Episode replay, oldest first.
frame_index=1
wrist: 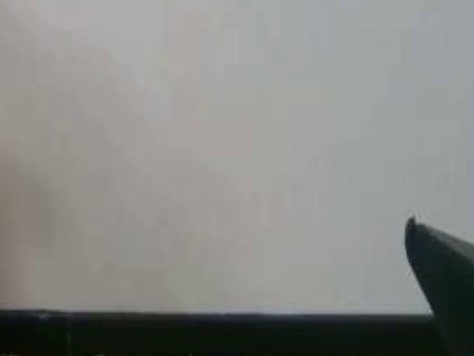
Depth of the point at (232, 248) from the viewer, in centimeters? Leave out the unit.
68.2
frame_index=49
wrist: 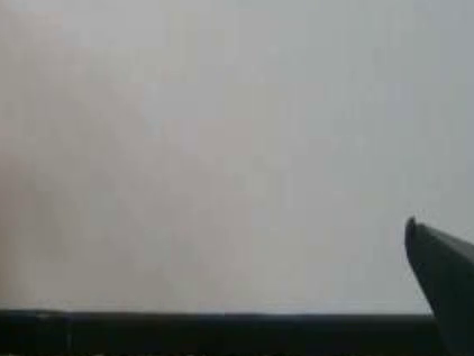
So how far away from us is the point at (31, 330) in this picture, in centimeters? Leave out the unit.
66.7
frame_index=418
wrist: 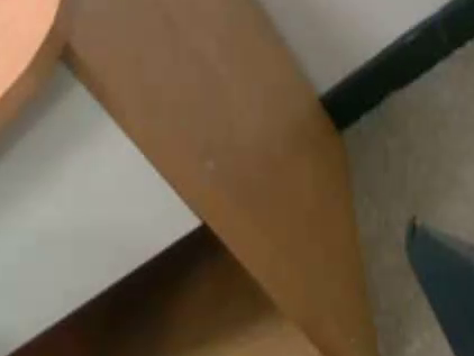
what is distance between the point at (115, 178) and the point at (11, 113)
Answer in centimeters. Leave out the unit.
8.8
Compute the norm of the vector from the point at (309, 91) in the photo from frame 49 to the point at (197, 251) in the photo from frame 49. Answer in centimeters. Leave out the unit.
19.6
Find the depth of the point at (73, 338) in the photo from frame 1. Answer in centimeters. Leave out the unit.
67.8
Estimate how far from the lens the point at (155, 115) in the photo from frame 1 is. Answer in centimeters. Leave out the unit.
62.1
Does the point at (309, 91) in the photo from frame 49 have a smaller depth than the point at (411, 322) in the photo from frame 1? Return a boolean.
true
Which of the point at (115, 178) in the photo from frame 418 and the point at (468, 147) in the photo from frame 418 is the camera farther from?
point at (468, 147) in the photo from frame 418
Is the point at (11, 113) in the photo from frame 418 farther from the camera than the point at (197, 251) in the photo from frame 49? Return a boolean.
false
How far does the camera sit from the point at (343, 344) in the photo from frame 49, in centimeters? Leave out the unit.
73.8
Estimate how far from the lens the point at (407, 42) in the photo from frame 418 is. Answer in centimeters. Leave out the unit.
73.1
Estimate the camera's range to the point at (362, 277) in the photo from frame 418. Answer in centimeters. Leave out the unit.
65.4
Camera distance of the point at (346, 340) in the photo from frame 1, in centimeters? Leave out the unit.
73.7
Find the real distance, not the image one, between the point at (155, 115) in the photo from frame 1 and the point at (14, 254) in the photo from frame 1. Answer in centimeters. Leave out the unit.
22.3
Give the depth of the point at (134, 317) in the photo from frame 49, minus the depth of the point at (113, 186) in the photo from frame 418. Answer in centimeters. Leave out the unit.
29.3
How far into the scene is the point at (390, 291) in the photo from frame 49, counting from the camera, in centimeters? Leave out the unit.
73.1
